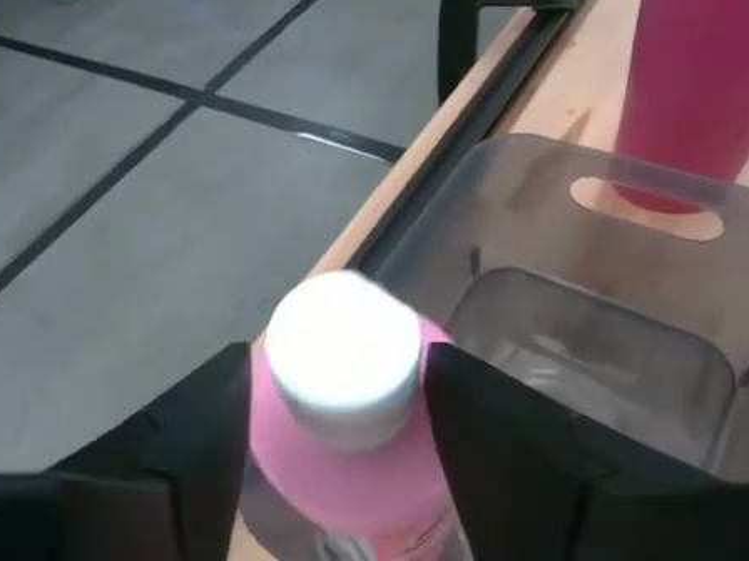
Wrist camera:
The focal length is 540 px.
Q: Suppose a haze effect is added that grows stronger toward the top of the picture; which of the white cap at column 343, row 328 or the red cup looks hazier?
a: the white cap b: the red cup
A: b
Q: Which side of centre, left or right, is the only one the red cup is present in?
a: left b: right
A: b
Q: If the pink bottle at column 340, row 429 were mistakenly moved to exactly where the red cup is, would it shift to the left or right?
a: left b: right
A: b
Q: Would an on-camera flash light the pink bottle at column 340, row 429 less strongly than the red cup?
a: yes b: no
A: b
